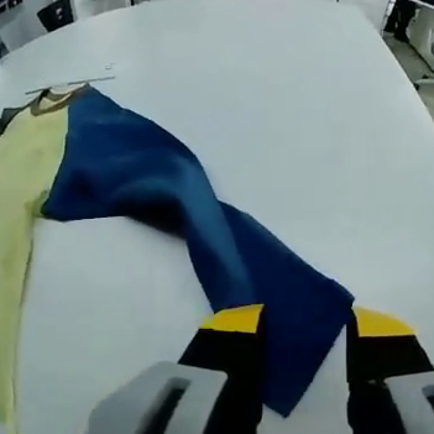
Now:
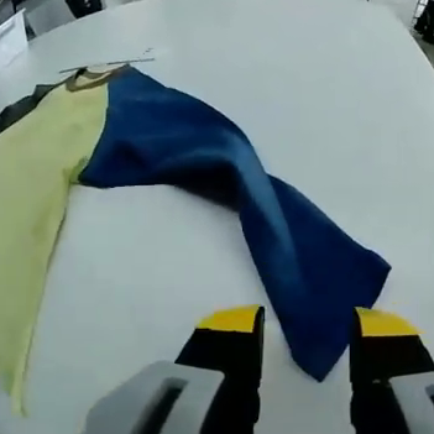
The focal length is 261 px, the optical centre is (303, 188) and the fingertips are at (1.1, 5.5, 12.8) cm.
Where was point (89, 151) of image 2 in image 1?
[50, 182]
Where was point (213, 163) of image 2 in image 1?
[162, 193]
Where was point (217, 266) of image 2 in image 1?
[174, 301]
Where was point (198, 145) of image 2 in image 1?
[149, 172]
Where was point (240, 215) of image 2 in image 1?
[189, 248]
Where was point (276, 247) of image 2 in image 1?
[228, 279]
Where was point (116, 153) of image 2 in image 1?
[74, 184]
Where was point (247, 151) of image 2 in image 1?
[198, 177]
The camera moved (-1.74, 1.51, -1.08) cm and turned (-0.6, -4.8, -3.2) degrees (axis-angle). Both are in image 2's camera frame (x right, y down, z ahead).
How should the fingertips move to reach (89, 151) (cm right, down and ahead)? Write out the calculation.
Same point in image 1: (50, 182)
Lens distortion: too large to triangulate
Estimated depth: about 19.2 cm
Right of the camera: about -21.1 cm
Down from the camera: about -3.6 cm
Offset = (right, down, depth) - fingertips = (-21.1, -3.6, 19.2) - (1.1, 5.5, 12.8) = (-22.2, -9.1, 6.4) cm
Between the fingers? no
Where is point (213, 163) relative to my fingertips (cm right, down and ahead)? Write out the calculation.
Same point in image 1: (162, 193)
Lens distortion: too large to triangulate
Estimated depth: about 18.3 cm
Right of the camera: about -6.6 cm
Down from the camera: about -1.8 cm
Offset = (right, down, depth) - fingertips = (-6.6, -1.8, 18.3) - (1.1, 5.5, 12.8) = (-7.7, -7.3, 5.5) cm
Between the fingers? no
